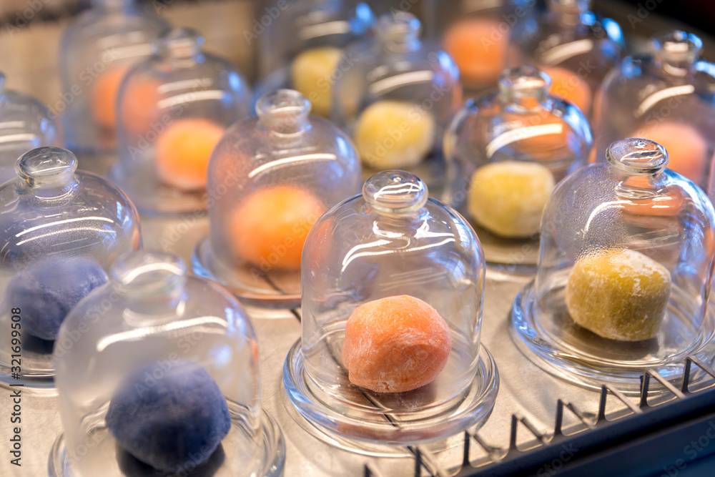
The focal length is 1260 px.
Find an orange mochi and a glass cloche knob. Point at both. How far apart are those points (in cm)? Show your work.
Orange mochi: at (395, 345), depth ≈ 49.6 cm
Glass cloche knob: at (46, 166), depth ≈ 53.6 cm
Offset in the image plane ≈ 16.5 cm
Depth offset = 53.6 - 49.6 = 4.0 cm
Distance = √(offset in the image plane² + depth offset²) = √(16.5² + 4.0²) = 17.0 cm
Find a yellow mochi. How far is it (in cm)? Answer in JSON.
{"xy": [618, 294], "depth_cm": 53.2}
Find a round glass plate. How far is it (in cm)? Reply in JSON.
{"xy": [380, 421], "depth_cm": 50.1}
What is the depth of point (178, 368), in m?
0.467
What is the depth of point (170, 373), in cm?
46.6
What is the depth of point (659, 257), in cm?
54.6
